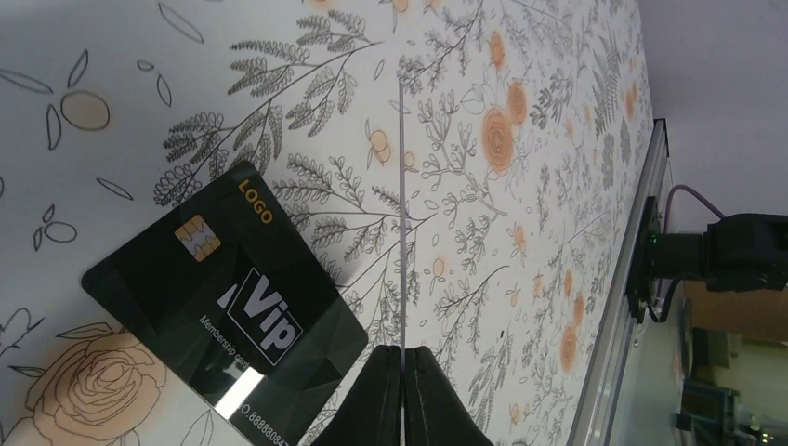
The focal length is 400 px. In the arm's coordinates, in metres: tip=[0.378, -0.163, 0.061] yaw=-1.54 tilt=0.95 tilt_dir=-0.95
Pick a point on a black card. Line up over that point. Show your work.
Black card: pixel (222, 311)
Going straight down, the gripper lands at: (278, 332)
Offset right in the picture ≈ -0.019 m
Offset up in the picture ≈ 0.010 m
Picture right, in the arm's axes = (cos(yaw), sin(yaw)) = (cos(-1.54), sin(-1.54)) = (0.031, -1.000)
Picture up, in the arm's axes = (-sin(yaw), cos(yaw)) = (1.000, 0.031)
Move = offset right · picture right + offset up · picture up = -0.019 · (0.031, -1.000) + 0.010 · (1.000, 0.031) = (0.009, 0.019) m
Goal = tip + move = (0.378, -0.163) + (0.009, 0.019) = (0.387, -0.144) m
Distance to move = √(0.009² + 0.019²) = 0.021 m
Lined up already (within 0.02 m)? 0.021 ≥ 0.02, so no
